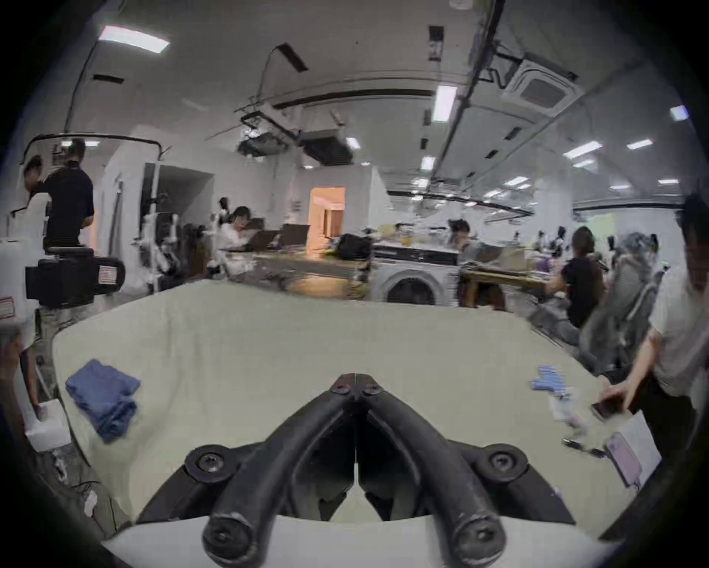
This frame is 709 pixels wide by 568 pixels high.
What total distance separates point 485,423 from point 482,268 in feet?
3.77

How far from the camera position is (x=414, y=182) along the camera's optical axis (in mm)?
7484

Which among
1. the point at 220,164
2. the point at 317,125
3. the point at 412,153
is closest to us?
the point at 220,164

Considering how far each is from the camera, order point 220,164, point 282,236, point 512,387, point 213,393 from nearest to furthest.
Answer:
point 213,393, point 512,387, point 282,236, point 220,164

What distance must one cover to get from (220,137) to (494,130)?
30.196ft

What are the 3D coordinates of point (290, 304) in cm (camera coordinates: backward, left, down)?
(-96.8, 30.7, 9.4)

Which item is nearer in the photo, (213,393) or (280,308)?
(213,393)

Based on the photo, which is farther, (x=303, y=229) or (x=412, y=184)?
(x=412, y=184)

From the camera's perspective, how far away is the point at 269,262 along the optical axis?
1.47 meters

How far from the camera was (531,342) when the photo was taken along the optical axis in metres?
0.61

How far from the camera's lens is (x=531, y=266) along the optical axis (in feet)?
3.82

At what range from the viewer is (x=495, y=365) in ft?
1.64

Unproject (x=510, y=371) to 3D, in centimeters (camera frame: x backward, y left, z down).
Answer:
(-45.9, -44.8, 25.0)

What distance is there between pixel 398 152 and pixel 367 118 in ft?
6.42

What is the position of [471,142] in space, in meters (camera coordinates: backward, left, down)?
(-6.069, -4.498, -5.431)

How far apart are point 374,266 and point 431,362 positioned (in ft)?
3.00

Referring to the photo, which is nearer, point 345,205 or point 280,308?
point 280,308

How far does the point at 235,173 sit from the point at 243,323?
219.50 inches

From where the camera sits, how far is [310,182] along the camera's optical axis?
6138 mm

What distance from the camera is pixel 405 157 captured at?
721.3cm

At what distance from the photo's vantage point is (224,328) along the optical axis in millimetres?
625

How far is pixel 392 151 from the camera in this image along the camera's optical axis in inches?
281.93

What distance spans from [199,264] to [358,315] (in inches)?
186.84
